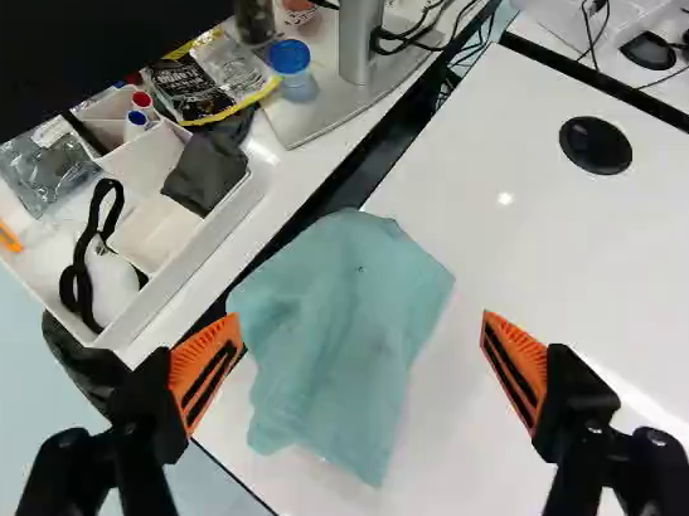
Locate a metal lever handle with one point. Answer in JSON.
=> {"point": null}
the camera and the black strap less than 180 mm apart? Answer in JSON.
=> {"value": false}
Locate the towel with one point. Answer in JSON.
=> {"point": [343, 331]}
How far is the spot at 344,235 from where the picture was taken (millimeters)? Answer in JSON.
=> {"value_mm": 259}
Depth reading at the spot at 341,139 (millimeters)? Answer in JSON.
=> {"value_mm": 408}
